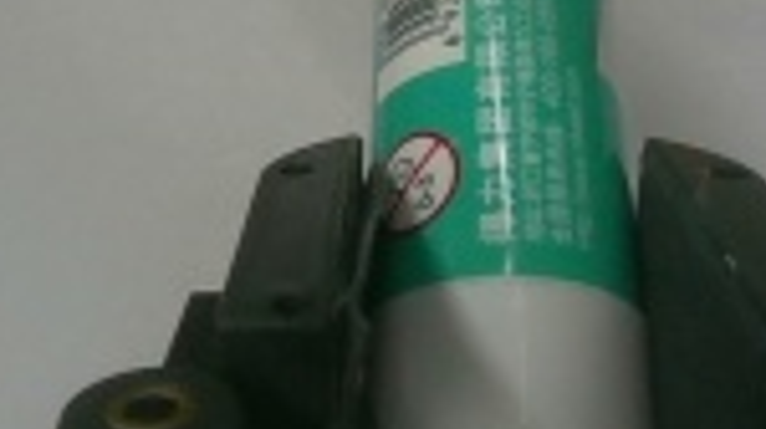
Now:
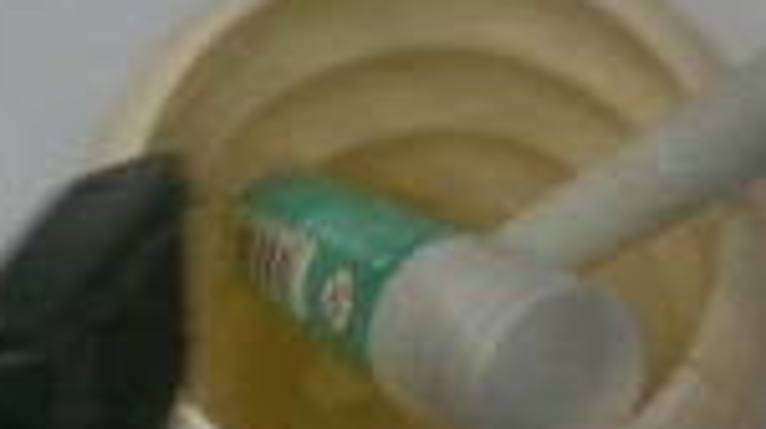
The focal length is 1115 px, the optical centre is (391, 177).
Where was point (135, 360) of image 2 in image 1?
on the gripper
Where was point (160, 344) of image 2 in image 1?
on the gripper
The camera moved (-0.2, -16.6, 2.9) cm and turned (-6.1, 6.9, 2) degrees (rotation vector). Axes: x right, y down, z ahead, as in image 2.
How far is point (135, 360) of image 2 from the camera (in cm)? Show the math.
Same point in image 1: it moves with the camera, so can't triangulate
Depth ≈ 8.1 cm
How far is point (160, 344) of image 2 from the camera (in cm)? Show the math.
Same point in image 1: it moves with the camera, so can't triangulate
Depth ≈ 8.7 cm
